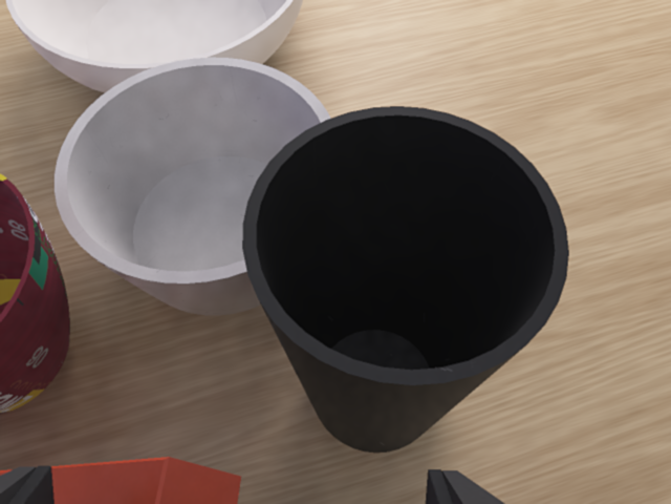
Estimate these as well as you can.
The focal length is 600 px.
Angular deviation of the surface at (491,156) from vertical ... 5 degrees
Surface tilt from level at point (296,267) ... 84 degrees
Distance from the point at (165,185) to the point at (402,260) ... 13cm
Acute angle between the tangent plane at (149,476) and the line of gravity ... 53 degrees
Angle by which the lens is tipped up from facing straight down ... 30 degrees
